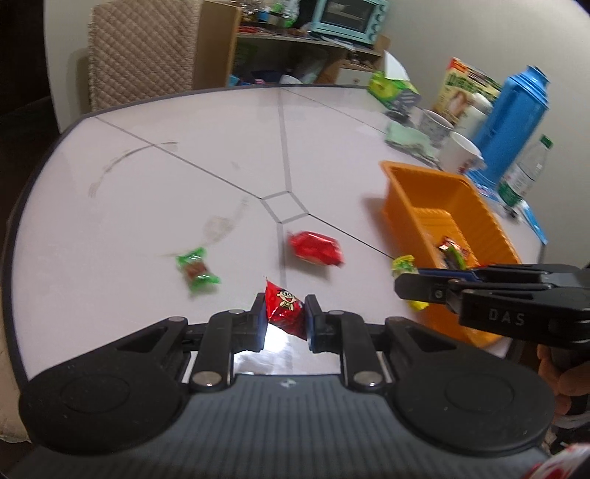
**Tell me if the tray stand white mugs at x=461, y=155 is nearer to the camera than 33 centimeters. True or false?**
false

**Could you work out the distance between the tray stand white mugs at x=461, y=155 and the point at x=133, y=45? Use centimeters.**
112.8 centimeters

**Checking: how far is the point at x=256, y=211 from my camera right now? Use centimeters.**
34.2 centimeters

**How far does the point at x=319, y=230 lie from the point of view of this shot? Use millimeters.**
346 millimeters

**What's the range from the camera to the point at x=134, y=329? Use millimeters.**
216 millimeters

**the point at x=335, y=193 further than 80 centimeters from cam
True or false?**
false

